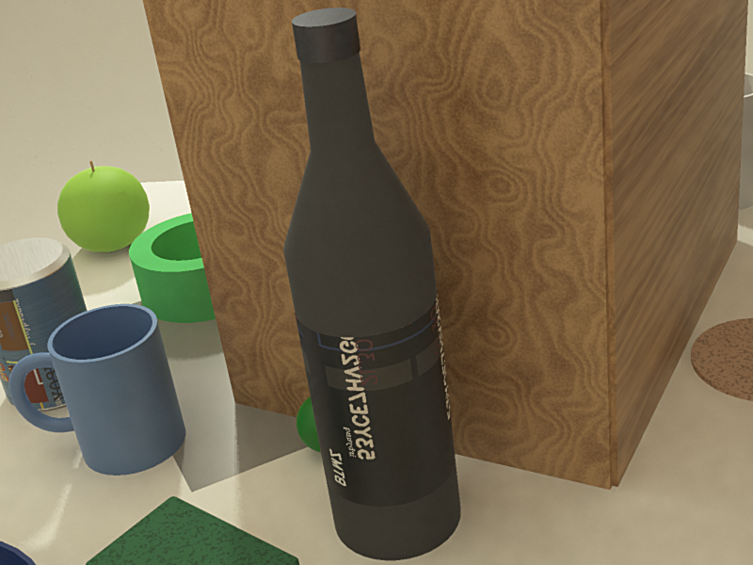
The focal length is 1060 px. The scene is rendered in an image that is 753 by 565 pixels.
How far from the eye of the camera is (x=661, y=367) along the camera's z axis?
689mm

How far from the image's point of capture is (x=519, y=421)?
63.7cm

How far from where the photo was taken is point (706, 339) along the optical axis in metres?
0.747

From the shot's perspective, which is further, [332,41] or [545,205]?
[545,205]

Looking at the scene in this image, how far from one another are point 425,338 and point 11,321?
33.9 centimetres

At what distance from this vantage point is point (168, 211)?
1071mm

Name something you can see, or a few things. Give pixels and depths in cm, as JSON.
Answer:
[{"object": "can", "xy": [35, 311], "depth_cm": 73.7}, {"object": "bottle", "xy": [367, 314], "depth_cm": 52.2}]

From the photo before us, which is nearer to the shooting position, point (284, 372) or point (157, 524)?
point (157, 524)

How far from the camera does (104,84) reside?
3.669 meters

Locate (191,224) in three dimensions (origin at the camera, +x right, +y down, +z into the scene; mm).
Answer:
(-162, -51, 926)

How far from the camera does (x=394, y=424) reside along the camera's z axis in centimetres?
55.5

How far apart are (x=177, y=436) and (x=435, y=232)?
0.798ft

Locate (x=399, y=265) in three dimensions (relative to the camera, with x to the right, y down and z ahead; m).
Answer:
(0.011, -0.008, 0.516)

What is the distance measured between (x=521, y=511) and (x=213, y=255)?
25.6 cm

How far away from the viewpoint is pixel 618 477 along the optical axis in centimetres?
62.9

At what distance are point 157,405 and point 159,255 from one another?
246 mm

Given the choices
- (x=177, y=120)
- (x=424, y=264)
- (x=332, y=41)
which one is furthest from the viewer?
(x=177, y=120)

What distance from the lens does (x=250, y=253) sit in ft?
2.220
